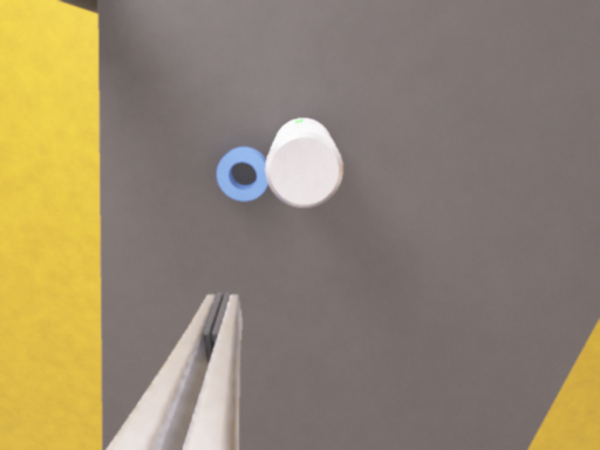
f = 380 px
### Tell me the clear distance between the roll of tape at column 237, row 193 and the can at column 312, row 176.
11 millimeters

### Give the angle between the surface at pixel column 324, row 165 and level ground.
0°

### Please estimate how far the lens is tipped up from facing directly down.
21°

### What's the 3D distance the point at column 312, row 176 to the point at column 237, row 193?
139 millimeters

